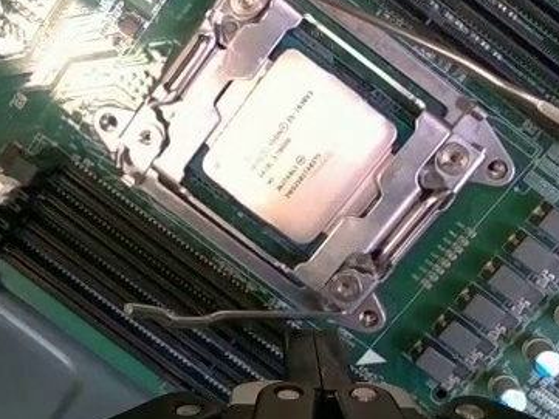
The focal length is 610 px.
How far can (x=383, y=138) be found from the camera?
0.161 m

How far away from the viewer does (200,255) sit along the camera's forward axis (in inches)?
7.08

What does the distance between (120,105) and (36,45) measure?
30 millimetres

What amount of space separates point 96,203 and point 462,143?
10.3 cm

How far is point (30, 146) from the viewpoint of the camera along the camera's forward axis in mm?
176

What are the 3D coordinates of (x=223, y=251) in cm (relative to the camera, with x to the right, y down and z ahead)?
(-1.6, 1.2, 17.7)

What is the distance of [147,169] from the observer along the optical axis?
171mm

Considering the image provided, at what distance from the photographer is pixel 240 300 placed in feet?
0.594

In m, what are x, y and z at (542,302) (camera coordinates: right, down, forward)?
(0.074, 0.026, 0.176)

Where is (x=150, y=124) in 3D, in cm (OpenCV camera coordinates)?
(-3.5, -2.3, 16.5)

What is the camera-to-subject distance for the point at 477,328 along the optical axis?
177 mm

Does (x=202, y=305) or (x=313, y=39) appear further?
(x=202, y=305)

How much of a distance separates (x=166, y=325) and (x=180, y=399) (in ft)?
0.267

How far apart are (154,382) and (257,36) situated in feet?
0.358

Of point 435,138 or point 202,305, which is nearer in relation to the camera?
point 435,138

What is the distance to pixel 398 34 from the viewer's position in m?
0.159

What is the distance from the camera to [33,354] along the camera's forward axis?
0.581ft

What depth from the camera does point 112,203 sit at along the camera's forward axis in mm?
173

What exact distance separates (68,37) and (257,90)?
0.057 m

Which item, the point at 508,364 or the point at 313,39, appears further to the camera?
the point at 508,364

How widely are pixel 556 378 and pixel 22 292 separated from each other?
16.0 cm
